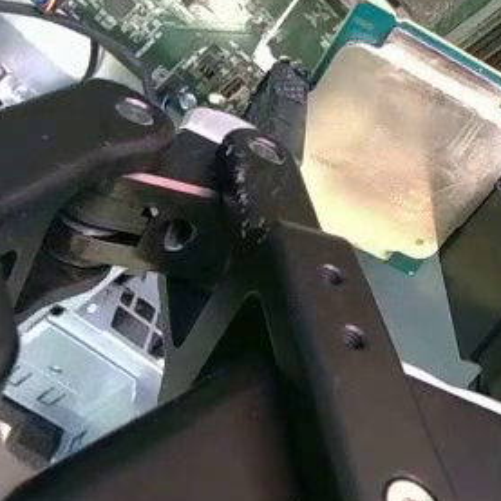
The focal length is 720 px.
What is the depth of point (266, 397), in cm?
7.4
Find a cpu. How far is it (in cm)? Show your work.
Position in the image: (409, 143)
Opposite edges: (310, 90), (487, 195)
Apparent size = sqrt((487 - 310)**2 + (195 - 90)**2) = 206 px
True size ~ 4.3 cm
Depth = focal length * true size / apparent size = 720 * 4.3 / 206 = 15.0 cm
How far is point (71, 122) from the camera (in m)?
0.094
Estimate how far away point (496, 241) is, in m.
0.140
